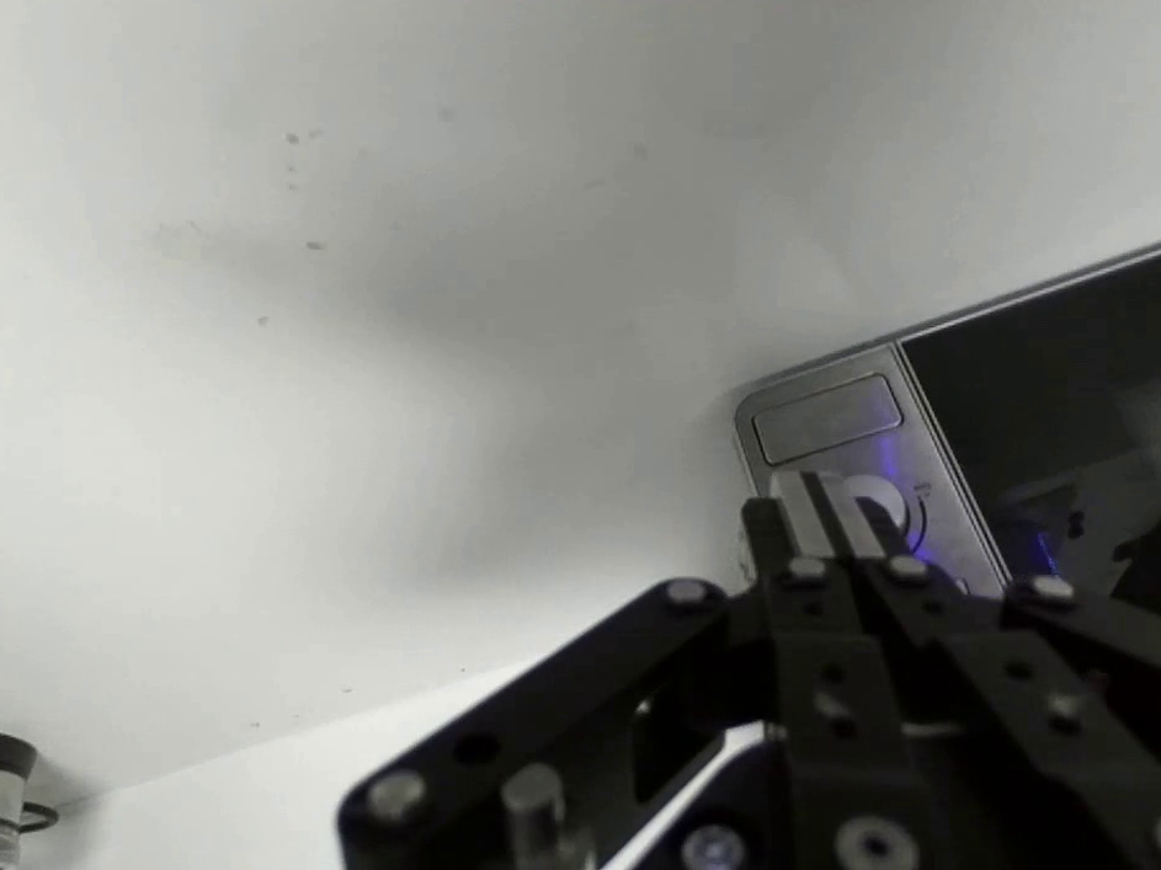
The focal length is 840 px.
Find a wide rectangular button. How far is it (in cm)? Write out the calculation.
Location: (830, 417)
Opposite edges: (758, 441), (893, 398)
Apparent size = sqrt((893 - 758)^2 + (441 - 398)^2) = 142 px
Real size ≈ 5.9 cm
Distance = focal length * real size / apparent size = 840 * 5.9 / 142 = 34.9 cm
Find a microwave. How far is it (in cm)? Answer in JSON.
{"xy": [1159, 390], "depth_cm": 33.3}
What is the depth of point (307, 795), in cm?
68.9
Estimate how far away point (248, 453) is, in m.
0.352
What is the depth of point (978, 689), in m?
0.092
